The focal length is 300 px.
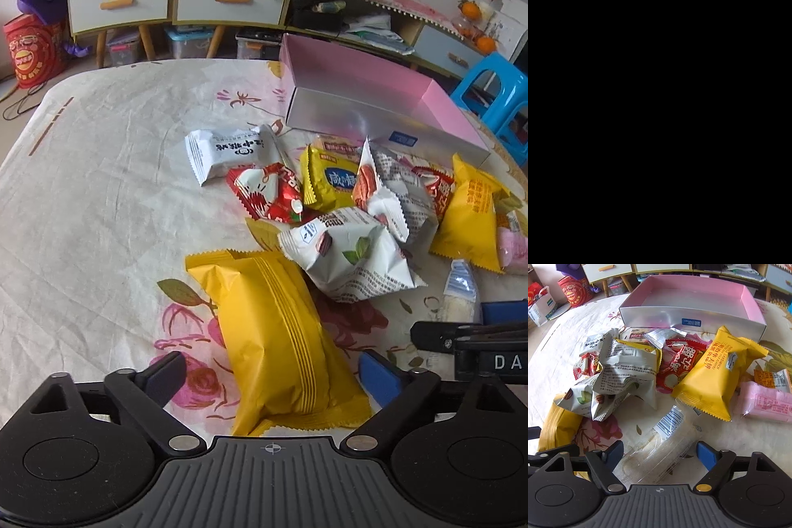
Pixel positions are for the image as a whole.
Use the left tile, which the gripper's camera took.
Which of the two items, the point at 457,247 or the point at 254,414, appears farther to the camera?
the point at 457,247

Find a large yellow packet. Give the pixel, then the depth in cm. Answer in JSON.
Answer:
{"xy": [278, 338], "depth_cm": 12.5}

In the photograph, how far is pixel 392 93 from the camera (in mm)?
373

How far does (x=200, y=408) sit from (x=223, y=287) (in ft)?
0.22

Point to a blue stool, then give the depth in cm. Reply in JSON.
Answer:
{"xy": [506, 102], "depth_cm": 70.7}

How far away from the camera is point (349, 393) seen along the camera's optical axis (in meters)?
0.13

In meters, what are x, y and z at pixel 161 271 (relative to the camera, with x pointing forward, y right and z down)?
(0.186, -0.065, 0.004)

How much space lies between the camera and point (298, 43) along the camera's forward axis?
0.34 m

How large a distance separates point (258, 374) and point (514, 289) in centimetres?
27.0

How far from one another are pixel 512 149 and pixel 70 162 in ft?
4.50

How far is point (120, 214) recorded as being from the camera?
20.3 centimetres

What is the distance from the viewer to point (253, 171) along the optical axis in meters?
0.19

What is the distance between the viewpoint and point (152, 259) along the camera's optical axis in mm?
189

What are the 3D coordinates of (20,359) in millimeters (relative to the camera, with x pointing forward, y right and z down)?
(138, -155, 57)

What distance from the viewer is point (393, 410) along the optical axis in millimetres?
69

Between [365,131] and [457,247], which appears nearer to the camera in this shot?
[457,247]

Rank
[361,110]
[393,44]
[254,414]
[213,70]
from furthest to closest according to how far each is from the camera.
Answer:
[393,44]
[213,70]
[361,110]
[254,414]

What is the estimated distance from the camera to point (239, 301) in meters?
0.14

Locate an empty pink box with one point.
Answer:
(360,95)

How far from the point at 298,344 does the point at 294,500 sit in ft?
0.28
